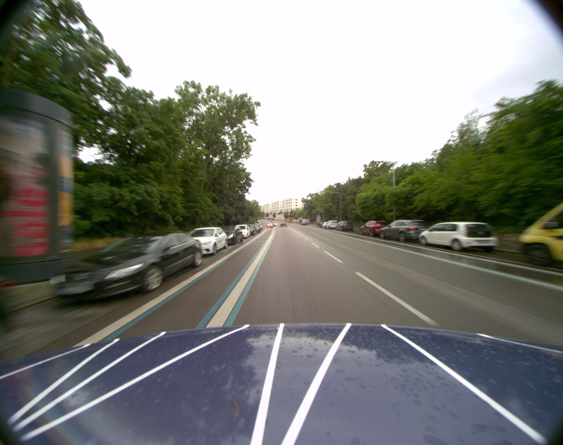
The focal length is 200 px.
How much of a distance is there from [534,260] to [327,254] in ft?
22.8

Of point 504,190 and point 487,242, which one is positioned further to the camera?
point 504,190

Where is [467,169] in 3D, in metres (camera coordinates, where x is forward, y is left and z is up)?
(13.38, -12.51, 3.71)

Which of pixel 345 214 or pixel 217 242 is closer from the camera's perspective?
pixel 217 242

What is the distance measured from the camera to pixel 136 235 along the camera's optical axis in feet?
50.9

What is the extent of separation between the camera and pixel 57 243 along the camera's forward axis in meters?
5.41

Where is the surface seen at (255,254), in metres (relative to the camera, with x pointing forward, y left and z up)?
(10.61, 1.44, -1.60)

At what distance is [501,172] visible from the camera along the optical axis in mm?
10942

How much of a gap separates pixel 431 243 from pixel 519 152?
6.16m

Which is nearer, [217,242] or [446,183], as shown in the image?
[217,242]

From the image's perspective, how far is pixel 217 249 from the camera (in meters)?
10.7

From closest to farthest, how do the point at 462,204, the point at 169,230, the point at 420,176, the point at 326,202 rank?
the point at 462,204 < the point at 420,176 < the point at 169,230 < the point at 326,202

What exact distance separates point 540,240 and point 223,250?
13.8 metres

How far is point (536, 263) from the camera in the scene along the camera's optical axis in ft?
21.6

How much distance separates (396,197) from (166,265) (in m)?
20.3

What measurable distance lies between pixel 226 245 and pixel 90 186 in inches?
359

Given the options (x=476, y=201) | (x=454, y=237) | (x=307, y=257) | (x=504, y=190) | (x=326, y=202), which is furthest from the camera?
(x=326, y=202)

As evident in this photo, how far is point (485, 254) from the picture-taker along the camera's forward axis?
31.7ft

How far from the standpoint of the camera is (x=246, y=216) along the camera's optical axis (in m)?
48.6

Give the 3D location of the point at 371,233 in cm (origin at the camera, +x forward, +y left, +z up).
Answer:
(2026, -907, -87)

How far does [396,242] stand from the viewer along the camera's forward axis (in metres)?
15.2

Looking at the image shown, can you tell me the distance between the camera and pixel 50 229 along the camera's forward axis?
17.2ft

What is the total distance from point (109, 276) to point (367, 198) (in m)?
26.4
